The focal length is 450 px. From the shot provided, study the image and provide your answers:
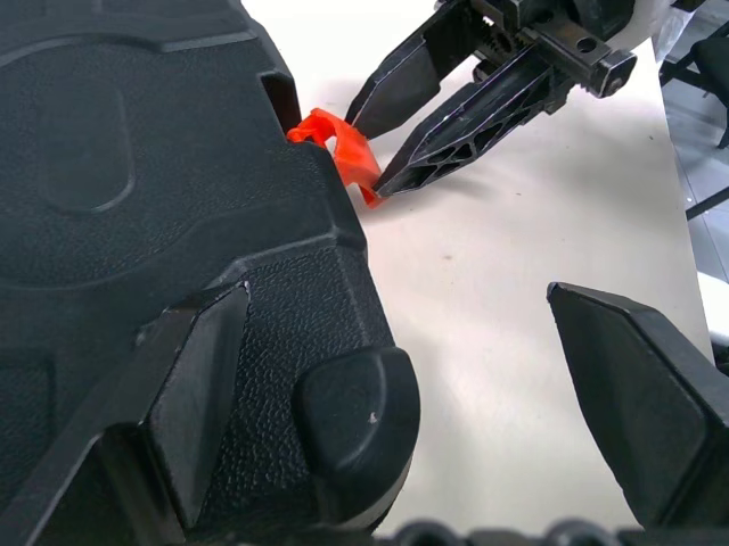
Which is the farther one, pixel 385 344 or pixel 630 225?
pixel 630 225

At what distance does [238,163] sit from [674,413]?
107 millimetres

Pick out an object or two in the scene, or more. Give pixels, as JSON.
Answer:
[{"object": "latch", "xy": [338, 147]}]

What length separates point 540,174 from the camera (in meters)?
0.207

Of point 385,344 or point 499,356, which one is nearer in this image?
point 385,344

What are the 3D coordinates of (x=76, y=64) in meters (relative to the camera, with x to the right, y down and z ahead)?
(-0.087, -0.063, 0.134)

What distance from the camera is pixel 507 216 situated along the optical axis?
190 millimetres

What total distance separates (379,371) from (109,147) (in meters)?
0.091

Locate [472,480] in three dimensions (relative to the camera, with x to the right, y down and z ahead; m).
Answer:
(0.031, 0.060, 0.129)

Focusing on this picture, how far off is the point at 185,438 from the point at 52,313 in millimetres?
47

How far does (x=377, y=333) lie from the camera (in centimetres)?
9.8

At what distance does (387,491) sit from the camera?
8.3 cm

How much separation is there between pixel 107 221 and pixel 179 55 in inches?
2.64

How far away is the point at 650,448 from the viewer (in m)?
0.069

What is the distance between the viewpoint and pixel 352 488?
7.9cm

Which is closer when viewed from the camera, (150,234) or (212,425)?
(212,425)

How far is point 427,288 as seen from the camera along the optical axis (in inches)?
6.50

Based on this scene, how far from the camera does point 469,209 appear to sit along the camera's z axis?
0.189 metres
